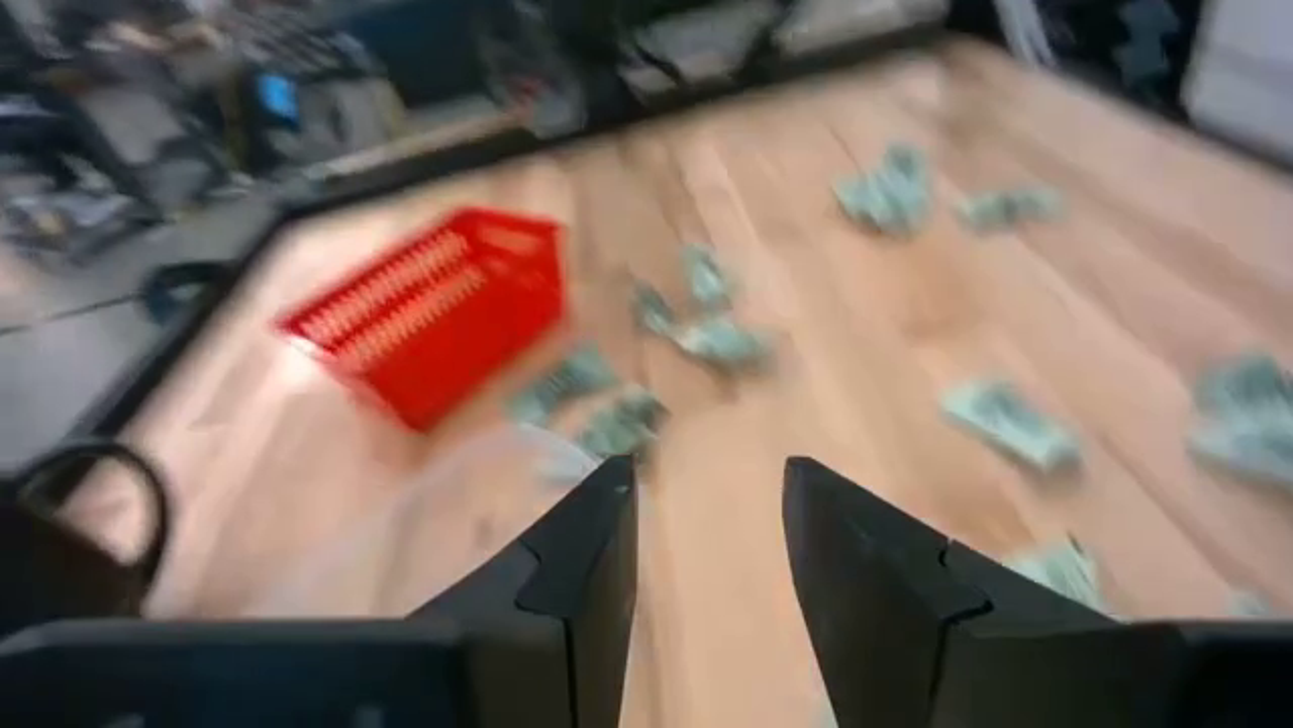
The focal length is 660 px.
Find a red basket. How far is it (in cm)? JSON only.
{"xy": [451, 336], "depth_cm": 35.4}
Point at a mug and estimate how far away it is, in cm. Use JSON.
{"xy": [65, 579], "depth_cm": 25.0}
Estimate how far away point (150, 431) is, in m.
0.41
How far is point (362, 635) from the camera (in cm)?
3.5
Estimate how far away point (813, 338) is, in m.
0.32
